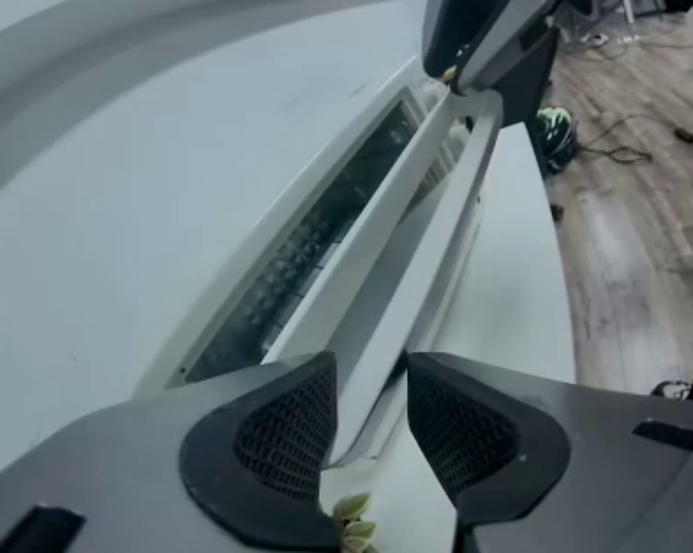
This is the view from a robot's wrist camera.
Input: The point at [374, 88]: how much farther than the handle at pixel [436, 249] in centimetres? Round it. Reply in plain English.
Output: Roughly 10cm.
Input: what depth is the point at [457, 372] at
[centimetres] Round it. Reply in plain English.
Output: That's 8cm.
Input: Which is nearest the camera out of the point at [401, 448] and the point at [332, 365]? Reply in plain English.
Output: Going with the point at [332, 365].
